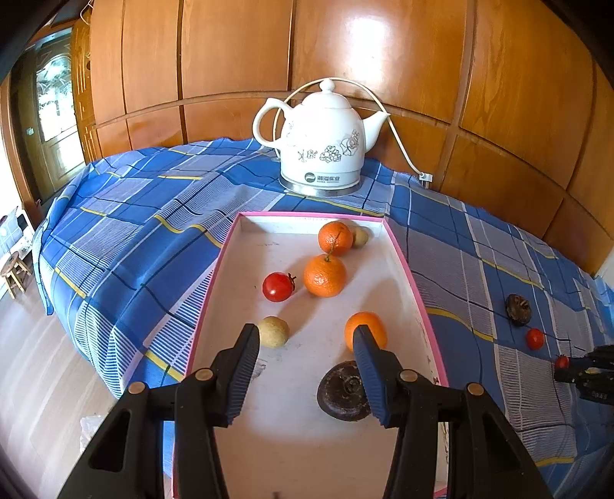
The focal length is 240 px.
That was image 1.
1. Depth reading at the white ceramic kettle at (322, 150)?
325mm
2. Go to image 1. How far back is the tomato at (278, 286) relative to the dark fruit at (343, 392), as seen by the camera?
69mm
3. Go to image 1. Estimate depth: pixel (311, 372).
173mm
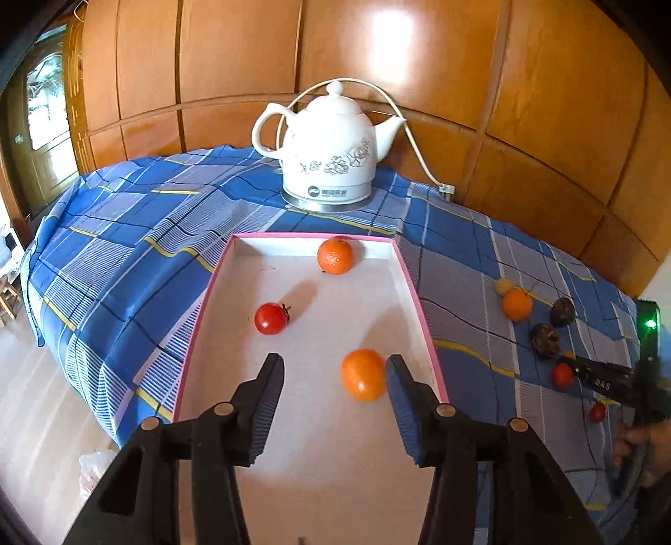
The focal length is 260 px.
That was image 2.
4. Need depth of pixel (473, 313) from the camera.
262mm
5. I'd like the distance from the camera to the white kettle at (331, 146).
306mm
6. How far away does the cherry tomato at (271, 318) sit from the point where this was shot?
207mm
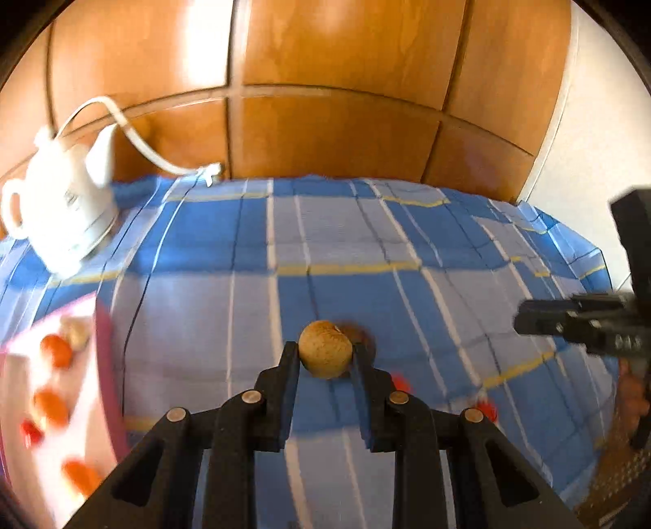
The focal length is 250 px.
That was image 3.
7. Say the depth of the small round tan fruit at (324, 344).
108mm
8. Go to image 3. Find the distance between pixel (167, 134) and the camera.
297mm
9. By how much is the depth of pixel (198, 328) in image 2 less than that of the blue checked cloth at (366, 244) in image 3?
113mm
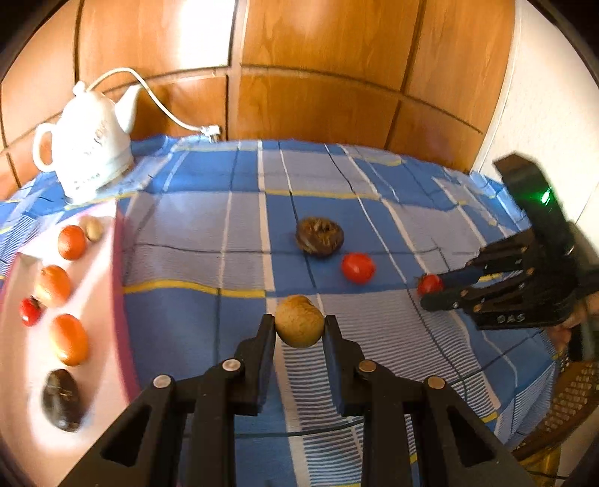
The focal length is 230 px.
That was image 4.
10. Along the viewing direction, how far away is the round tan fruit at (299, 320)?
106mm
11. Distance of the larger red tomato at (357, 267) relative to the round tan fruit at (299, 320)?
103mm
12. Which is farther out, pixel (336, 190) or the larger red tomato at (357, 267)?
pixel (336, 190)
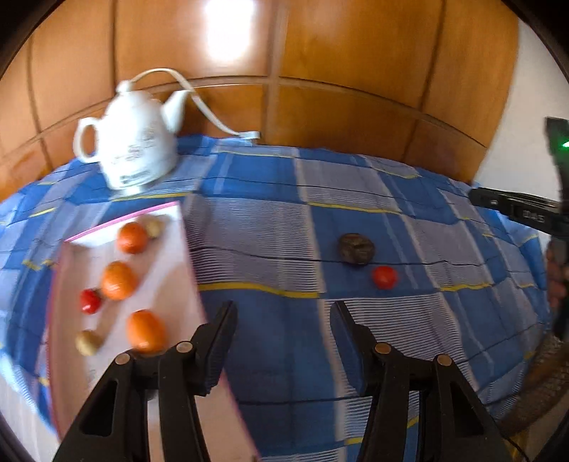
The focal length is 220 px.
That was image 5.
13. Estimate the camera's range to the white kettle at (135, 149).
258mm
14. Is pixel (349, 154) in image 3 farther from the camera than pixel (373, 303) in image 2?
yes
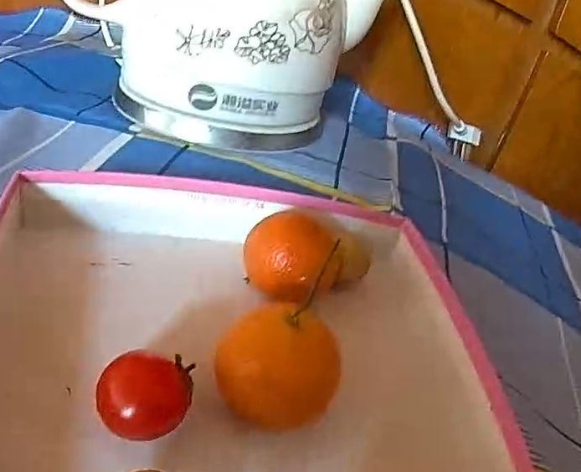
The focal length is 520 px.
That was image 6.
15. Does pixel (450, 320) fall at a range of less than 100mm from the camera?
no
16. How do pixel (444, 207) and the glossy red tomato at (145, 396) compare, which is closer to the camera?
the glossy red tomato at (145, 396)
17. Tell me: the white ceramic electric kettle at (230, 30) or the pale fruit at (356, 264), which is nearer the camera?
the pale fruit
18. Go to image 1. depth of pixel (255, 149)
547mm
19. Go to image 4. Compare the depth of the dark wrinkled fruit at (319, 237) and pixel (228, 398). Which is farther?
the dark wrinkled fruit at (319, 237)
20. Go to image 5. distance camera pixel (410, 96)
376mm
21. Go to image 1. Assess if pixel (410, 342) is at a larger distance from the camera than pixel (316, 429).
yes
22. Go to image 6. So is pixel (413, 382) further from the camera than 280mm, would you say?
no
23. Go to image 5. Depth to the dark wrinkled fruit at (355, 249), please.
245mm
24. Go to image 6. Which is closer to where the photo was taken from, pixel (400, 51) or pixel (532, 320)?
pixel (532, 320)
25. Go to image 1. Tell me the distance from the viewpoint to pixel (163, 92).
510mm
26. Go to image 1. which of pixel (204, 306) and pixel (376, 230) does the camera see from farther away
pixel (376, 230)
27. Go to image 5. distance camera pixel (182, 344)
75mm
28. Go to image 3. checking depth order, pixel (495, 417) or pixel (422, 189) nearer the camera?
pixel (495, 417)
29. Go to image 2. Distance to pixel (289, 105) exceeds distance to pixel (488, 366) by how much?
219mm
